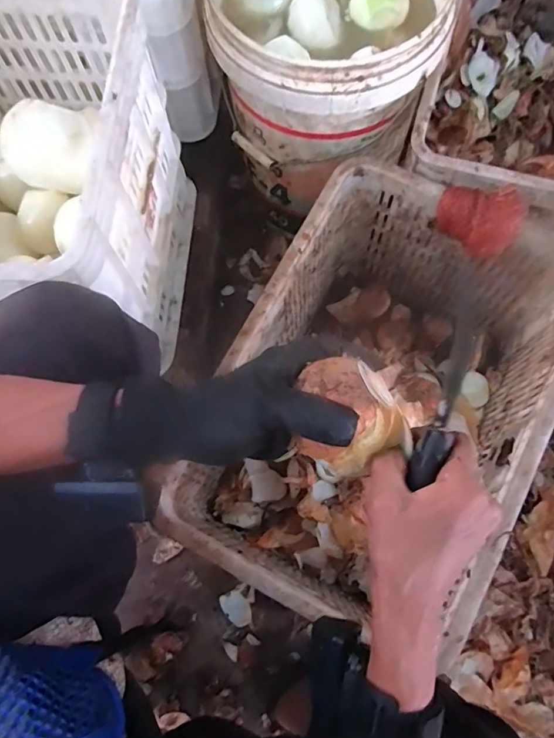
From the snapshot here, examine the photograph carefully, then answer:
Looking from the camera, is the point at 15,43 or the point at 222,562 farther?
the point at 15,43

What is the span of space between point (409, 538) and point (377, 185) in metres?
0.506

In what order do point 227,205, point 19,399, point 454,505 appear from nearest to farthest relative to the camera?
1. point 454,505
2. point 19,399
3. point 227,205

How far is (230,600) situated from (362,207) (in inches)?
24.49

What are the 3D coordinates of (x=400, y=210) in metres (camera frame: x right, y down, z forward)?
(0.170, -0.212, 0.647)

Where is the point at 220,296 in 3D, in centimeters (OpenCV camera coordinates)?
(-10.3, -12.8, 86.5)

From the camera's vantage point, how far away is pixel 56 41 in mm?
573

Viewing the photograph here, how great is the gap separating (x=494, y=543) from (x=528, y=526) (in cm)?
29.1

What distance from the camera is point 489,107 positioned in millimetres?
783

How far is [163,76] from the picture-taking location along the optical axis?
679 mm

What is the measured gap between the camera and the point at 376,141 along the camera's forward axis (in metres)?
0.670

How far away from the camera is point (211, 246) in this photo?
0.778 m

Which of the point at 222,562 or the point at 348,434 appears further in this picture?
the point at 222,562

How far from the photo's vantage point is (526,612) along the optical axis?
2.104ft

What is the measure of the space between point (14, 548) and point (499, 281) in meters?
0.665

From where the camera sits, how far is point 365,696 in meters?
0.249

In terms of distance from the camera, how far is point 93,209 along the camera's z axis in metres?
0.408

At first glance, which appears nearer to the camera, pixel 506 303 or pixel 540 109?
pixel 506 303

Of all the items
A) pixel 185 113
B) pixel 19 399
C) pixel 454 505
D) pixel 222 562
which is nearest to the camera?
pixel 454 505

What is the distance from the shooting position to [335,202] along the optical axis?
61.9cm

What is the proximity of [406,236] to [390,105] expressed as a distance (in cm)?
16.4

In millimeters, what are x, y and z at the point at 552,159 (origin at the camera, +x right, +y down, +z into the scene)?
(432, -322, 742)

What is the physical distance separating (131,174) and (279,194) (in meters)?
0.323
